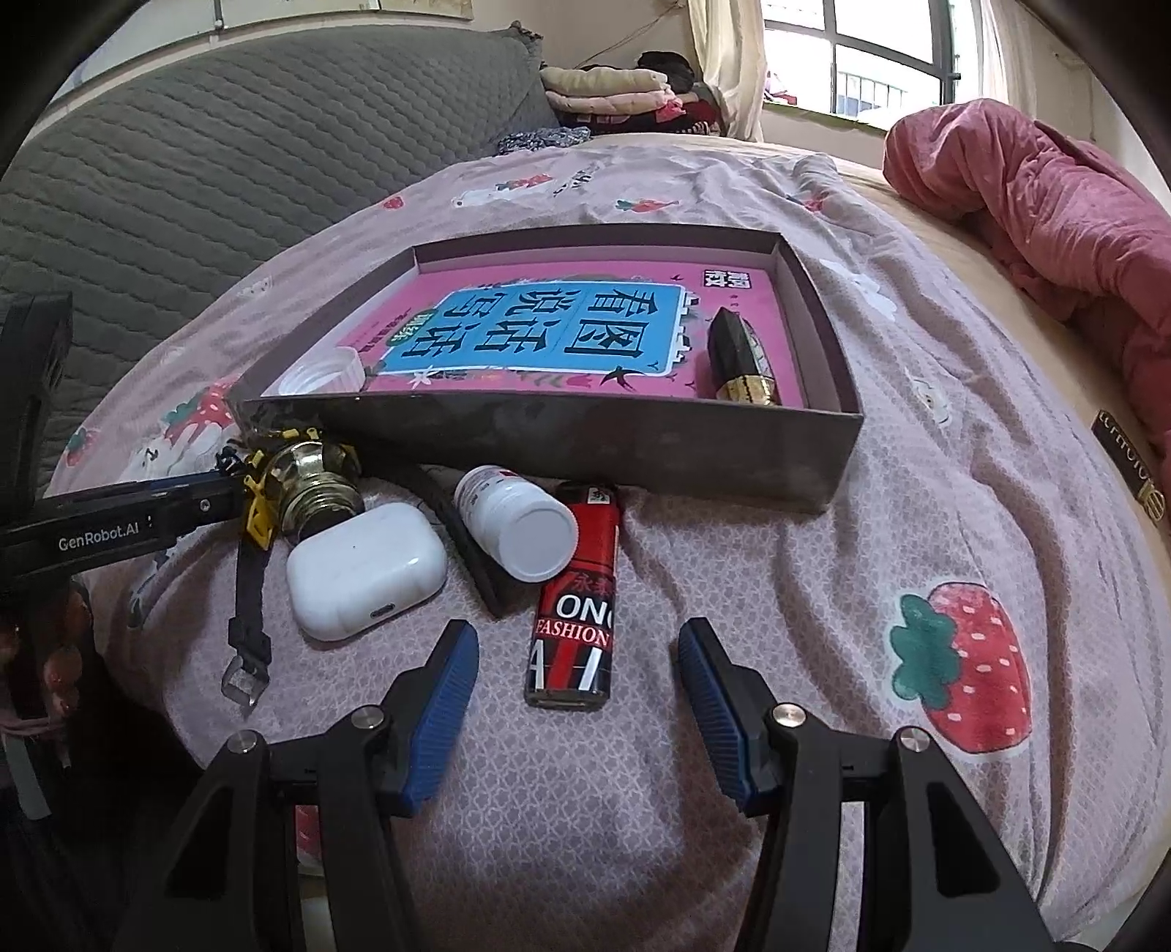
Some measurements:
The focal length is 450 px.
### Planning a pinch grasp: is the white bottle located at 517,524 narrower than the 60mm finger gap? Reply YES or NO.
YES

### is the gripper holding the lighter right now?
No, the gripper jaws are open and the lighter is lying between them.

### What depth would a depth sensor at the camera report for the white bottle located at 517,524? I need it in millimeters.
~126mm

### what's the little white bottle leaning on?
the red and black lighter

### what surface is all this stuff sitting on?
It's on a bed with a pale pink strawberry-print sheet.

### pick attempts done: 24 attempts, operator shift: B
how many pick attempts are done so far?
24 attempts are done so far.

